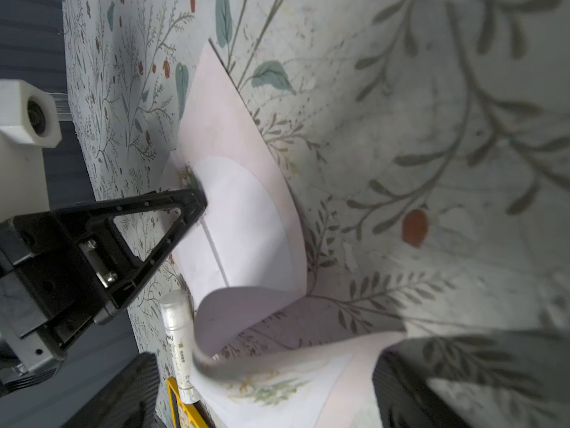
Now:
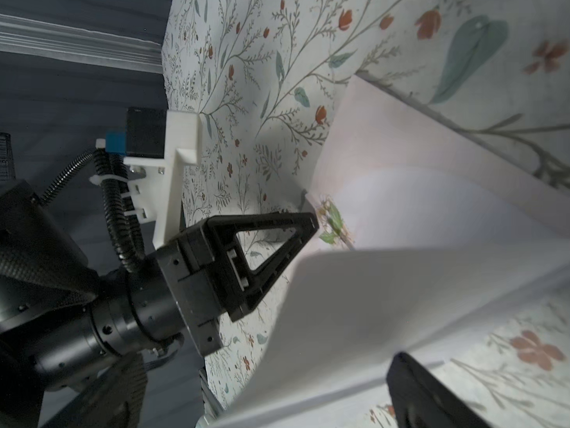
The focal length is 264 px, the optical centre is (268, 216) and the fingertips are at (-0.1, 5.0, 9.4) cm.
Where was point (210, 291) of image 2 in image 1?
[30, 294]
